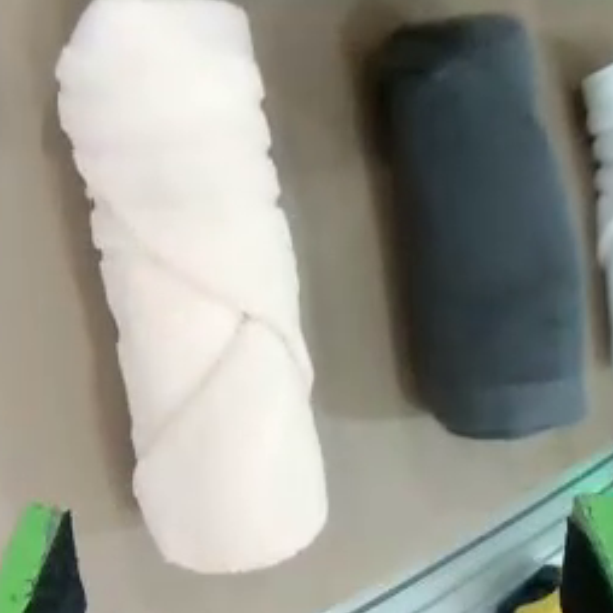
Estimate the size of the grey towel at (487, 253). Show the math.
True span ~ 19.7 cm
Endpoints: (456, 21), (513, 436)
Apparent span = sqrt((513 - 456)**2 + (436 - 21)**2) = 419 px
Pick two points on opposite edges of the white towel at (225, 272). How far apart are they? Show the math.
True span ~ 6.9 cm
Endpoints: (108, 296), (293, 259)
Apparent span = sqrt((293 - 108)**2 + (296 - 259)**2) = 189 px
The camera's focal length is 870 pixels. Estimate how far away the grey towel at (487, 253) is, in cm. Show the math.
Distance = focal length * true span / apparent span = 870 * 19.7 / 419 = 40.9 cm
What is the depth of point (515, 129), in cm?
39.2
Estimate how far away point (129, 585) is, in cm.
35.2
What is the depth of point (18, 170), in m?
0.323
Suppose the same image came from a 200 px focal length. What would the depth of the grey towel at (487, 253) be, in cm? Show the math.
Distance = focal length * true span / apparent span = 200 * 19.7 / 419 = 9.4 cm
